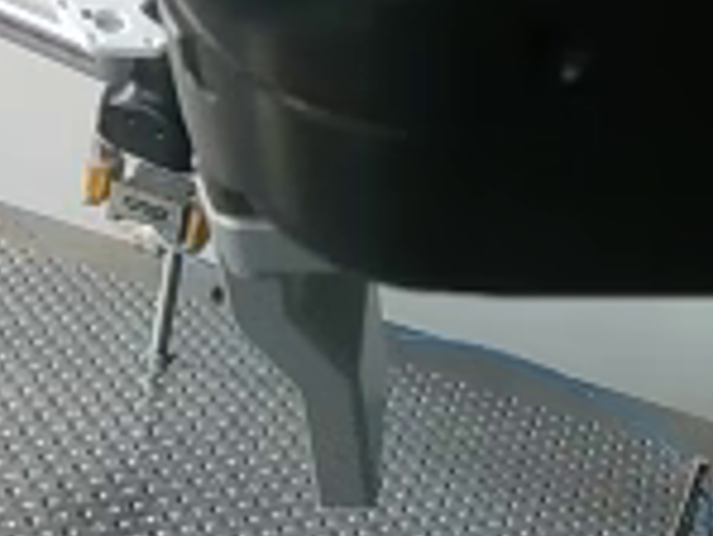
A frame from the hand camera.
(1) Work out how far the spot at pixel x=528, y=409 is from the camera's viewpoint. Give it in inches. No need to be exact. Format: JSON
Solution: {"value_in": 40}
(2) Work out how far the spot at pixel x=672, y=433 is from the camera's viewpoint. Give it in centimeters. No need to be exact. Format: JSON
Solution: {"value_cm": 104}
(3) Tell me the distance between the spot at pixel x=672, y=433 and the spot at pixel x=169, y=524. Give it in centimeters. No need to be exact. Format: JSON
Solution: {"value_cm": 40}
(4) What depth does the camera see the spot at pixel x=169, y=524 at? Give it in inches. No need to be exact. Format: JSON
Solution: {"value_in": 32}
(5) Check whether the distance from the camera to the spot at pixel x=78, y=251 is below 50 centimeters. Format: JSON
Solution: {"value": false}
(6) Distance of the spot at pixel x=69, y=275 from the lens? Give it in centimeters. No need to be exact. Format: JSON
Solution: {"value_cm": 106}
